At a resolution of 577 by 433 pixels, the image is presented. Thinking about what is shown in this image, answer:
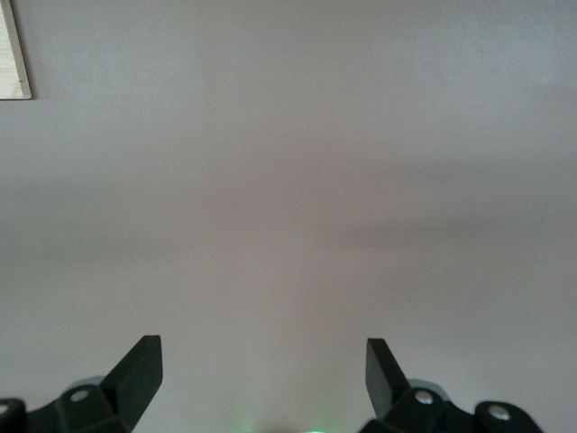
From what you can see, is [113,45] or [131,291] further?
[131,291]

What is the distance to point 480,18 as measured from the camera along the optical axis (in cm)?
46.7

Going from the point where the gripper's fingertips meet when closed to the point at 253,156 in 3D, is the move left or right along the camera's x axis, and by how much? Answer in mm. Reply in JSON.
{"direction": "left", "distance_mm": 44}

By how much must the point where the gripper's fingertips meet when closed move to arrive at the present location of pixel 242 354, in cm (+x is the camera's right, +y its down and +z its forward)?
(-7.6, 18.3, 45.6)

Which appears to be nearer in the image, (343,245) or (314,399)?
(343,245)

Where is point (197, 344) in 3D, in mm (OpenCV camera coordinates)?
(-163, 222, 611)

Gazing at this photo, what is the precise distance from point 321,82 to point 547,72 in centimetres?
32.1

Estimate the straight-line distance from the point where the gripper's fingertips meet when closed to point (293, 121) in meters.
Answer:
0.39

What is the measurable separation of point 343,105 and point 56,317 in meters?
0.58

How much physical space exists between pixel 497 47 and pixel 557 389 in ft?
2.08

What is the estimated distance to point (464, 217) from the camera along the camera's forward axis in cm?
55.2

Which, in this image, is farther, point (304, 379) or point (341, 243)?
point (304, 379)

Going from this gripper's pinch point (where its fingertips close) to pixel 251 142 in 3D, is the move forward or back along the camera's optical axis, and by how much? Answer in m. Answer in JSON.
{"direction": "forward", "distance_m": 0.344}

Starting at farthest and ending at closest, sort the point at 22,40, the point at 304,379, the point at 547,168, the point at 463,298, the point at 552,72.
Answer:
the point at 304,379 → the point at 463,298 → the point at 547,168 → the point at 552,72 → the point at 22,40

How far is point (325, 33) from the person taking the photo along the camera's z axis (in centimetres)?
46.7

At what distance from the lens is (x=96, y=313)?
0.59 meters

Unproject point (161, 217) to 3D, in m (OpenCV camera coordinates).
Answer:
(-0.199, 0.000, 0.539)

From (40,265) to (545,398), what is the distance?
3.094 feet

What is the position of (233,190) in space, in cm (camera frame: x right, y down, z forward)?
(-8.6, -4.1, 52.9)

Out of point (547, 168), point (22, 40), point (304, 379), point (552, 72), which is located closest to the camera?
point (22, 40)

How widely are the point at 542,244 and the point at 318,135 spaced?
0.41 meters

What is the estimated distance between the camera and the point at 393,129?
50.8 centimetres

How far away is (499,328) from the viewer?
0.62 metres

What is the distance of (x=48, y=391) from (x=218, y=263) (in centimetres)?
41.3

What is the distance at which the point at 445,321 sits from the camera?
24.02 inches

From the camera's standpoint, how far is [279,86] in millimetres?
485

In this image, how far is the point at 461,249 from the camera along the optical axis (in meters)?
0.57
